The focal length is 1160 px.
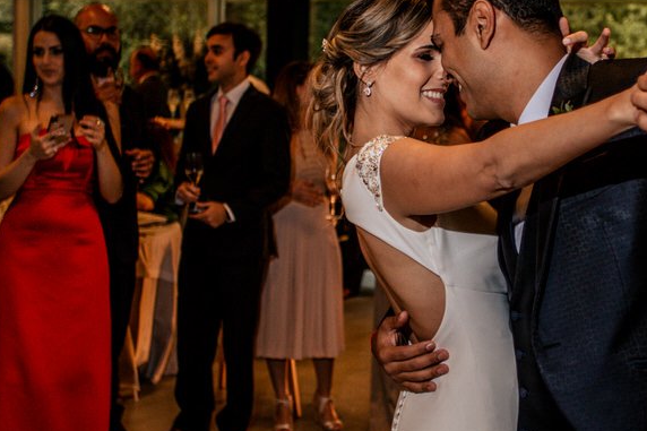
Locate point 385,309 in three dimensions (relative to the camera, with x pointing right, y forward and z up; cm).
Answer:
(26, 478, -39)

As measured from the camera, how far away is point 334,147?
7.96 ft

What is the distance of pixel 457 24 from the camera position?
6.11ft

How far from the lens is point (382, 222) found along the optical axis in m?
1.98

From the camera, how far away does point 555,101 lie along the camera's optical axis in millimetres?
1740

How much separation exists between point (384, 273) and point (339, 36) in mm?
495

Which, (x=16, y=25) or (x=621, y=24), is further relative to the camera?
(x=16, y=25)

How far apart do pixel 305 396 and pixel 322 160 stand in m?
1.29

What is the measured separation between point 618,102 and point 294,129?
393 centimetres

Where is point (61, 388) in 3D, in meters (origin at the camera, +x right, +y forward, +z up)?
(-0.89, 3.97, -0.59)

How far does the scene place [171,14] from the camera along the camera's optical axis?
8.69 metres

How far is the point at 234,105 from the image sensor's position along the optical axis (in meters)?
4.92

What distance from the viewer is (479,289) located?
6.57 feet

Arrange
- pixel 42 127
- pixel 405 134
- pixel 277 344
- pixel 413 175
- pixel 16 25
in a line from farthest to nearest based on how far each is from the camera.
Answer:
pixel 16 25
pixel 277 344
pixel 42 127
pixel 405 134
pixel 413 175

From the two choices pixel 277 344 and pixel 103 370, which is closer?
pixel 103 370

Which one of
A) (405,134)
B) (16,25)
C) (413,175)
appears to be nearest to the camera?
(413,175)

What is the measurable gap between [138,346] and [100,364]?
6.16 ft

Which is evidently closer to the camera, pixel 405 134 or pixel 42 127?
pixel 405 134

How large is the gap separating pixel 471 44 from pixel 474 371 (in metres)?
0.55

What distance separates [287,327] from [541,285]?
3599mm

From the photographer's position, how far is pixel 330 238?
5312 millimetres

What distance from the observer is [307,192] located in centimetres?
525

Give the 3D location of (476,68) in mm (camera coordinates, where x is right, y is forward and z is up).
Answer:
(243, 1840, 233)
